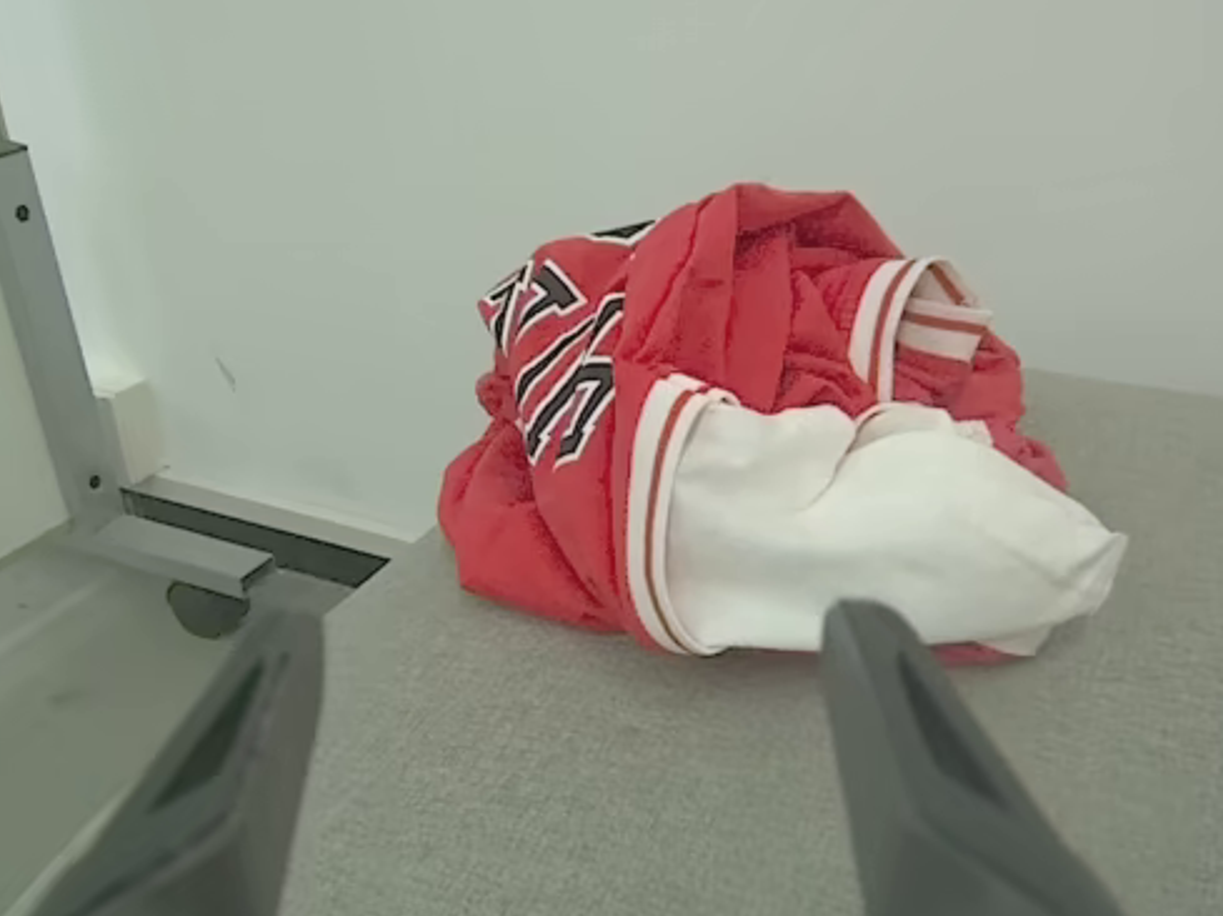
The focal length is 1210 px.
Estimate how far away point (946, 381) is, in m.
0.401
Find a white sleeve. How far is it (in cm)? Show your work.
Pixel: (826, 509)
Edge pixels: (664, 520), (1124, 545)
Span in the image = √((1124 - 664)² + (545 - 520)²) = 461 px
Real span ≈ 11.8 cm
Depth = focal length · real span / span in the image = 1210 · 11.8 / 461 = 31.0 cm
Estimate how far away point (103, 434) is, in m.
0.988
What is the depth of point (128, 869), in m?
0.079
